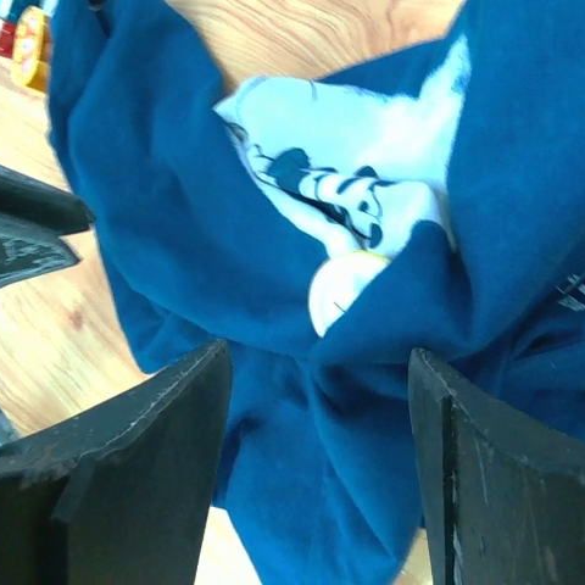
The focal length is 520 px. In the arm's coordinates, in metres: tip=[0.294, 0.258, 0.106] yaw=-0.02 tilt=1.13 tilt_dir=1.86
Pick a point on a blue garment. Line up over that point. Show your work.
Blue garment: pixel (316, 511)
Spot straight below the gripper: (334, 353)
Offset right in the picture ~ -0.049 m
Offset up in the picture ~ -0.063 m
Picture right, in the arm's axes = (cos(yaw), sin(yaw)) = (cos(-0.02), sin(-0.02)) = (1.000, -0.020)
Picture up, in the arm's axes = (-sin(yaw), cos(yaw)) = (0.020, 1.000)
Move = offset right * picture right + offset up * picture up = -0.049 * (1.000, -0.020) + (-0.063) * (0.020, 1.000) = (-0.050, -0.062) m
New position = tip + move = (0.294, 0.258) + (-0.050, -0.062) = (0.244, 0.196) m
Distance to move = sqrt((-0.050)**2 + (-0.062)**2) = 0.080 m
Lined up already (within 0.02 m)? 0.080 >= 0.02, so no
